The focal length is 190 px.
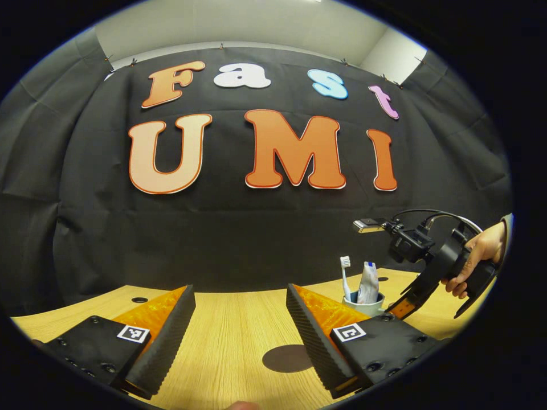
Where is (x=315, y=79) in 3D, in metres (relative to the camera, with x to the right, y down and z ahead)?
(0.256, -0.710, 0.698)

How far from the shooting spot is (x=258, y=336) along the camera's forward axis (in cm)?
33.6

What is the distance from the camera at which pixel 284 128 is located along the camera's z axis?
2.033ft

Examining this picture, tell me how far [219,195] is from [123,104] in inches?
26.25

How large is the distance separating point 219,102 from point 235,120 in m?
0.122

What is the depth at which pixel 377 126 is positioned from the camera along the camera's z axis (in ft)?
2.479

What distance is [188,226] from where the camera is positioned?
1.788 ft

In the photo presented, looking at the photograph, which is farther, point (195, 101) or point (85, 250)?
point (195, 101)

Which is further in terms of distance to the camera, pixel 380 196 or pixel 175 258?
pixel 380 196

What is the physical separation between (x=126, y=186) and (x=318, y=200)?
69.3cm

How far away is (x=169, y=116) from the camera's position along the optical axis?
52.7 cm

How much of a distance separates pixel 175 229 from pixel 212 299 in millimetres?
304

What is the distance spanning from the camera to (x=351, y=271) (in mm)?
713

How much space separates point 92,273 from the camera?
1.199ft

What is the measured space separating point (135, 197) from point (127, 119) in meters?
0.392

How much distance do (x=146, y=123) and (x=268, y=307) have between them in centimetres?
86.8

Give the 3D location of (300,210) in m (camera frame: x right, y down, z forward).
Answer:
(0.096, 0.023, 0.634)

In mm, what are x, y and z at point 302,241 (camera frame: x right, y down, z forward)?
(107, 148, 639)

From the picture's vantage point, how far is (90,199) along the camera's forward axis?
0.389 metres

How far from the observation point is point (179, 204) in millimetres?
533
